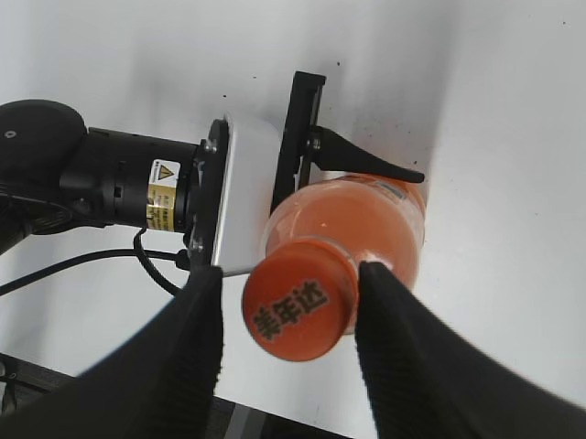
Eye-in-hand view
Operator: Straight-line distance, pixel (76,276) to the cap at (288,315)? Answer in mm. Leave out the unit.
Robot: 387
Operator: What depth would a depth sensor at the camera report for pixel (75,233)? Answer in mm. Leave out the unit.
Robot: 427
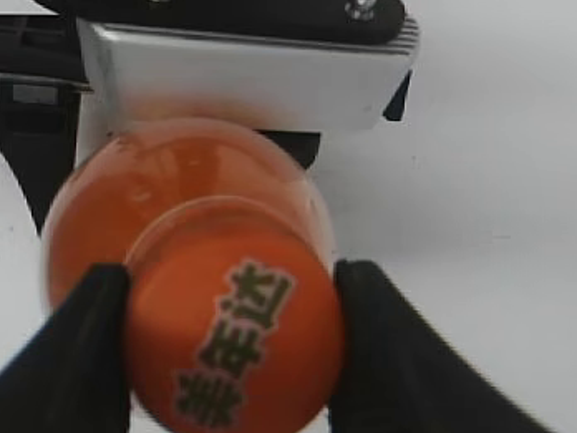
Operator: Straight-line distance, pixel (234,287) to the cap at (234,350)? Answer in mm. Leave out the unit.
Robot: 8
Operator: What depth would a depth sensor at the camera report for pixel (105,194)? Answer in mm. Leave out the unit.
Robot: 140
